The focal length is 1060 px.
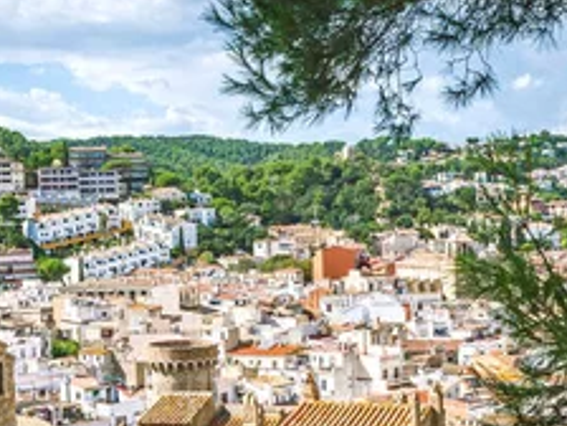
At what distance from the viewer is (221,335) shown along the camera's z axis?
62662mm

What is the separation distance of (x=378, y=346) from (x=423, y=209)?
50287mm

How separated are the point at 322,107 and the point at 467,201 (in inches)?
54.4

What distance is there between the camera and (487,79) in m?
5.19

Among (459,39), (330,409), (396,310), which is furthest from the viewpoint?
(396,310)

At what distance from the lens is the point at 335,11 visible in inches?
189

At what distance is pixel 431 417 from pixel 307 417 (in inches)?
95.6

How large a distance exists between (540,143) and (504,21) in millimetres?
1361

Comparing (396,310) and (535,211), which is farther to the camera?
(396,310)

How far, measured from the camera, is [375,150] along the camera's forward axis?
18.5ft

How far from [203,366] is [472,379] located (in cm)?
2365

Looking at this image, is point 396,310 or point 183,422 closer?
point 183,422

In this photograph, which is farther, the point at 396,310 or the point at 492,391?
the point at 396,310

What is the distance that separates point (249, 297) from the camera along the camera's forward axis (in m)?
79.6

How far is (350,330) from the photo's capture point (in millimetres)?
63252

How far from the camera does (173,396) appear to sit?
2280cm

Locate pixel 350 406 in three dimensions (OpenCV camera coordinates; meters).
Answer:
(1.32, 3.84, 20.83)

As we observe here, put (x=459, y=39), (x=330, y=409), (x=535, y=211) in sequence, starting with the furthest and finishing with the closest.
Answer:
1. (x=330, y=409)
2. (x=459, y=39)
3. (x=535, y=211)

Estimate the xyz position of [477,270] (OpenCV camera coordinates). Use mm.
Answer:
(668, 200, 3700)

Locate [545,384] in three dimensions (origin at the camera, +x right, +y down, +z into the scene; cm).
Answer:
(92, 60, 375)

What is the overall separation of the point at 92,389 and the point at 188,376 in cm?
2251

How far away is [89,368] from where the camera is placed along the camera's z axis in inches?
2229

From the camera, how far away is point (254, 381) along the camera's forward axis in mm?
46243
